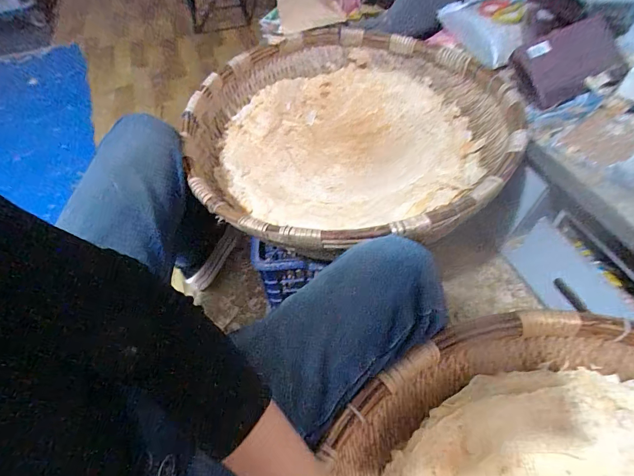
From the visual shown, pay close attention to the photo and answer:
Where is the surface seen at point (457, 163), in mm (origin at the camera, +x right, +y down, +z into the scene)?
(323, -172, 790)

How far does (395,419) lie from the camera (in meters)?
0.482

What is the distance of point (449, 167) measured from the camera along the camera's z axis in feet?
2.560

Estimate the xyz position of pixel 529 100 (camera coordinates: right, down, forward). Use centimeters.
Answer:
(42.2, -27.3, 68.3)

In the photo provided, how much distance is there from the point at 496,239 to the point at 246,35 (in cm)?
212.2

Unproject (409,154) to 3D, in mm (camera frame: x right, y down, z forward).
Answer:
(230, -209, 859)

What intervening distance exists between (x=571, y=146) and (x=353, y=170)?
17.20 inches

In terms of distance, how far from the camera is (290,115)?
0.957m

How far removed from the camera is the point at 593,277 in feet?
2.652

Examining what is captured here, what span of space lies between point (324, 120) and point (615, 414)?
83.4 cm

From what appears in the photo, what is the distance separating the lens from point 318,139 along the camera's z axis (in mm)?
908

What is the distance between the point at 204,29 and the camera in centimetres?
234.5

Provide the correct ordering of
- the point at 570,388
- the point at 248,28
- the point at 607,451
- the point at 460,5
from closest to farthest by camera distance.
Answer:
the point at 607,451 → the point at 570,388 → the point at 460,5 → the point at 248,28

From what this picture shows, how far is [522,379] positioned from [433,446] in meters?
0.166

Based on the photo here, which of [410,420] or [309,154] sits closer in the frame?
[410,420]

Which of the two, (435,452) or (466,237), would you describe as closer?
(435,452)

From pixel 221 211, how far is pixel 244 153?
0.329 metres

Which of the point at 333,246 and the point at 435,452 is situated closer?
the point at 435,452

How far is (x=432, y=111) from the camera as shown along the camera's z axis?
0.880 meters

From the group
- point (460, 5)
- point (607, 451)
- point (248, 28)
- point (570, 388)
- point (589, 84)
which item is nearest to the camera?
point (607, 451)

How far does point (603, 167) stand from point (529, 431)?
473 mm

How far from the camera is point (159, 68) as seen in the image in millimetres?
1979

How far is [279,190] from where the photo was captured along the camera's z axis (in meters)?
0.812
